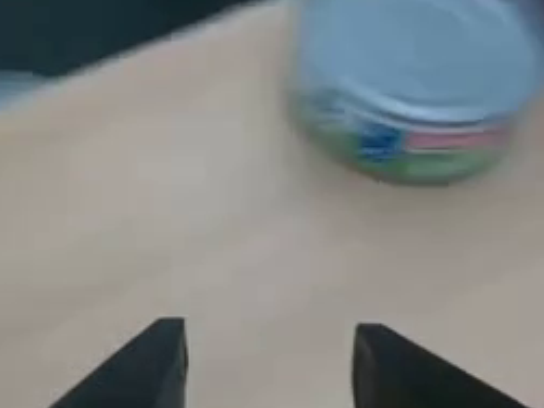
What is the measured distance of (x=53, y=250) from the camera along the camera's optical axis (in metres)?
0.217

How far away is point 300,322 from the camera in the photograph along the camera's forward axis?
0.210 m

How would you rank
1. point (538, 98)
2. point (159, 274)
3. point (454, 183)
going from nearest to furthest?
point (159, 274), point (454, 183), point (538, 98)

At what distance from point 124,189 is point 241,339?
0.066 metres

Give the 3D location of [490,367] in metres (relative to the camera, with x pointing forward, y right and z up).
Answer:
(0.208, 0.063, -0.048)

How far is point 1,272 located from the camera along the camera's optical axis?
0.210m

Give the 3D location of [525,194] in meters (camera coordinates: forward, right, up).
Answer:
(0.246, 0.085, 0.003)

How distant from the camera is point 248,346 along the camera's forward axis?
0.204 metres

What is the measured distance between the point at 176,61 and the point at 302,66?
0.058 m

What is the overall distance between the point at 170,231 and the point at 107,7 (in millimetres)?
326

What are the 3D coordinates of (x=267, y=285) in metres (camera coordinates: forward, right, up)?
(0.217, -0.002, -0.025)

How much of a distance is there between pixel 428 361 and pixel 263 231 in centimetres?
14.0

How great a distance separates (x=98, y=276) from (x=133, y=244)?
0.016 metres

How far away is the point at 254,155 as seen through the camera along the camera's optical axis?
0.806ft

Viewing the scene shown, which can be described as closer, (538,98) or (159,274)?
(159,274)

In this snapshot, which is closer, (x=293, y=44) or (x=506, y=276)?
(x=506, y=276)

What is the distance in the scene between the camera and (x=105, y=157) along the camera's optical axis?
0.239 metres

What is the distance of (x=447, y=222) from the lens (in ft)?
0.775

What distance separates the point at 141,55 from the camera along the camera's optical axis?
270 mm

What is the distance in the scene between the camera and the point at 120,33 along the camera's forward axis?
0.486 m

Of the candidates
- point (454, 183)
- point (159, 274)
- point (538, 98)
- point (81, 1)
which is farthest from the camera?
point (81, 1)

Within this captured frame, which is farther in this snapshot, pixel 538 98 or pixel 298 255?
pixel 538 98

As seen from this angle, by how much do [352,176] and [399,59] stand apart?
4.1 cm
